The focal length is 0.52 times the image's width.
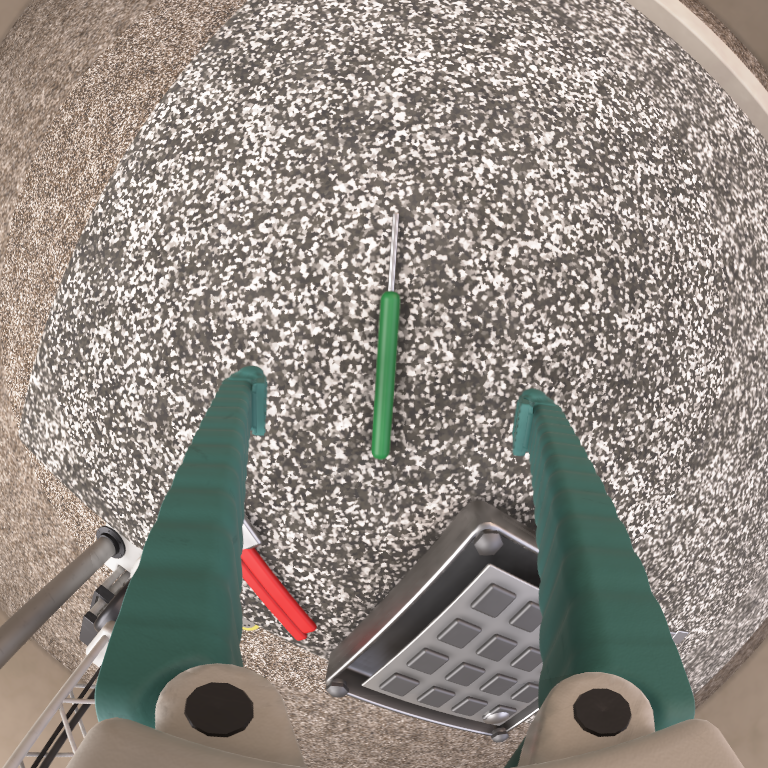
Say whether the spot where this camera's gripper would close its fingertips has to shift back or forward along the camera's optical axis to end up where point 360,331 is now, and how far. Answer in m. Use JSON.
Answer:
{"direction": "forward", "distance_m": 0.065}

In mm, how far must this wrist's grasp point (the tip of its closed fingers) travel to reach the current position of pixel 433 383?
86

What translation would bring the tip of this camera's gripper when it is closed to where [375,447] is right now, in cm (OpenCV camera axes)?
(-1.4, 4.2, 6.8)

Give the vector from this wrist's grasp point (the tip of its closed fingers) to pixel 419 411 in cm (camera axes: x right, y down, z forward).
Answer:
(2.8, 0.9, 7.8)

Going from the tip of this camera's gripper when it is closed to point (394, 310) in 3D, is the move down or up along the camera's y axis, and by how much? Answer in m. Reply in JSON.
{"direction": "up", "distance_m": 0.083}

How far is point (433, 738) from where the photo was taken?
4.988ft

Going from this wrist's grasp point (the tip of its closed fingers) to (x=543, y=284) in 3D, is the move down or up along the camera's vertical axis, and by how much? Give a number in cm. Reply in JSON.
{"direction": "up", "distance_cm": 11.5}

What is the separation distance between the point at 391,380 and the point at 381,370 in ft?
0.043

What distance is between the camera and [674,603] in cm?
43.4

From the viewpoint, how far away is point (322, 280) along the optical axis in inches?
14.16

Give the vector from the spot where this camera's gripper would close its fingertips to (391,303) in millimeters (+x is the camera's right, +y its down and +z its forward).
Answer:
(1, -89, 43)

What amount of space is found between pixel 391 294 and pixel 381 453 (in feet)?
0.484

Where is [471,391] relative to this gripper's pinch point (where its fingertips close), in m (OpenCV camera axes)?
(0.079, -0.010, 0.074)

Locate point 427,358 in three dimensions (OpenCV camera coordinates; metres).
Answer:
(0.041, -0.024, 0.372)

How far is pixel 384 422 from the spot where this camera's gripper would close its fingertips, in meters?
0.065

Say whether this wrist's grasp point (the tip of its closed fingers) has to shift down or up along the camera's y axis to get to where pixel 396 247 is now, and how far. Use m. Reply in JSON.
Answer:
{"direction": "up", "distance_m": 0.143}

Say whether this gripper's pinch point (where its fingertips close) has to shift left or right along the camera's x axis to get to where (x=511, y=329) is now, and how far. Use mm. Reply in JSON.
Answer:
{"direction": "right", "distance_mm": 117}

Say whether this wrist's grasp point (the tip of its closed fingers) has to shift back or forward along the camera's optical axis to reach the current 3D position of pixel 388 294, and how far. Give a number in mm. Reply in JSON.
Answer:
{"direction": "forward", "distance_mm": 43}

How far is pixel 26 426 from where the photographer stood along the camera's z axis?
392 millimetres
